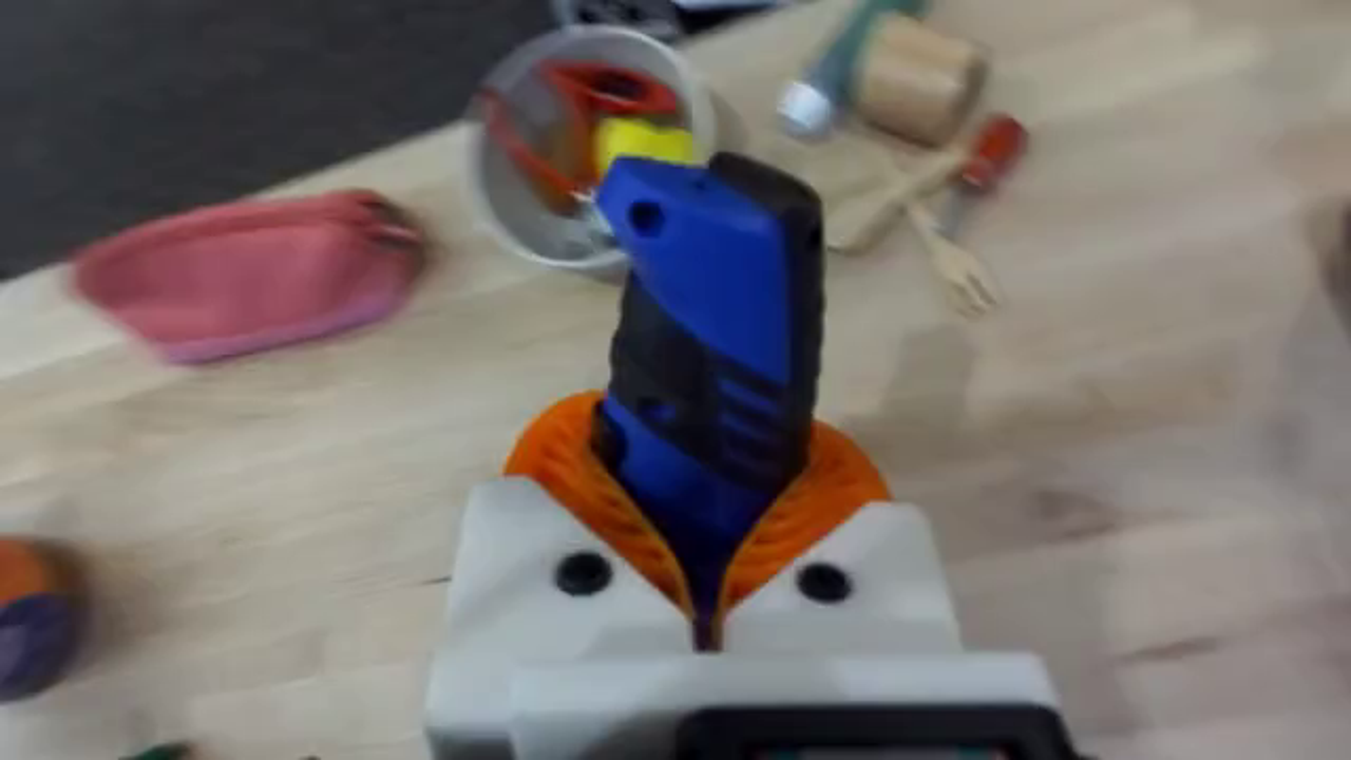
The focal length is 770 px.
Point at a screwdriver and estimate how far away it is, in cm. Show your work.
Pixel: (1001, 140)
Edge pixels: (941, 232), (1016, 120)
Apparent size = √((1016 − 941)² + (232 − 120)²) = 135 px
Actual size ≈ 7.3 cm
Depth = focal length × actual size ÷ apparent size = 770 × 7.3 ÷ 135 = 41.6 cm
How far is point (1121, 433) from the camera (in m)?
0.41
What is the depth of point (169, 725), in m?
0.52
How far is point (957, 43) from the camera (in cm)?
42.1
